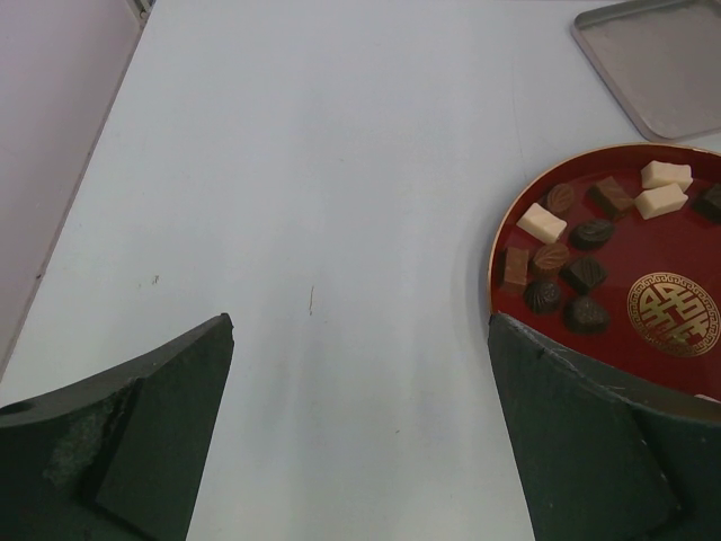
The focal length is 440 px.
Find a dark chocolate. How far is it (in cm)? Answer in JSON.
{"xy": [589, 236], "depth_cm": 36.3}
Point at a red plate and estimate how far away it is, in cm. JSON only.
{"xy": [661, 262], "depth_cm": 36.4}
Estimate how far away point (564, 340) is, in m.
0.340
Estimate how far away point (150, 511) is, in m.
0.094
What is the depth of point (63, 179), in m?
0.460
